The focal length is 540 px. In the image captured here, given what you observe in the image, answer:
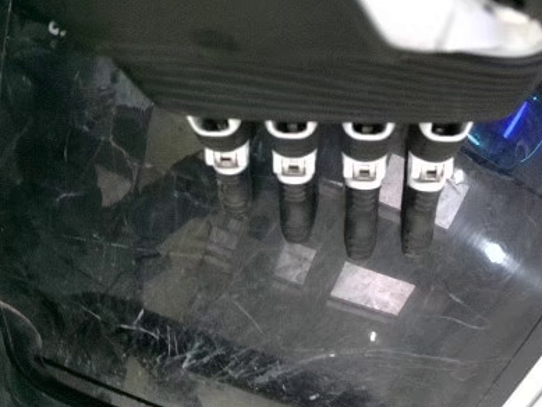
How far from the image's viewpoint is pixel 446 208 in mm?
187

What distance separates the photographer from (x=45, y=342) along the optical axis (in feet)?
0.850

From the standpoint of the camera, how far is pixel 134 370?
9.99 inches

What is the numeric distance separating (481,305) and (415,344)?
33 mm

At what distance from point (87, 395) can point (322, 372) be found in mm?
131

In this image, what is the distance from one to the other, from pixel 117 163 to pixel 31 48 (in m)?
0.056

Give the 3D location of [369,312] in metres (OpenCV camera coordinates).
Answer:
(0.040, 0.044, 0.212)

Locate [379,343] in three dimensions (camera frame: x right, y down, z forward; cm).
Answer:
(4.5, 5.9, 21.9)

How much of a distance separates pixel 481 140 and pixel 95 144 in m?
0.142

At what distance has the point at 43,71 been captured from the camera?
0.634ft

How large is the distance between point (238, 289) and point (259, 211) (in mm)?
38

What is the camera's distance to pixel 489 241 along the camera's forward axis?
18.9cm

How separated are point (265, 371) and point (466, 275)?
0.330 feet

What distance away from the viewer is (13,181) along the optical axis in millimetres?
219

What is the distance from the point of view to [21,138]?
20.9cm

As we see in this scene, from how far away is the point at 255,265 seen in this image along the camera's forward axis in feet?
0.699

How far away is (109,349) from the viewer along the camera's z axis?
25.1cm

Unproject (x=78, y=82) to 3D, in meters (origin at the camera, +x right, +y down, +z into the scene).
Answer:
(-0.072, -0.045, 0.193)
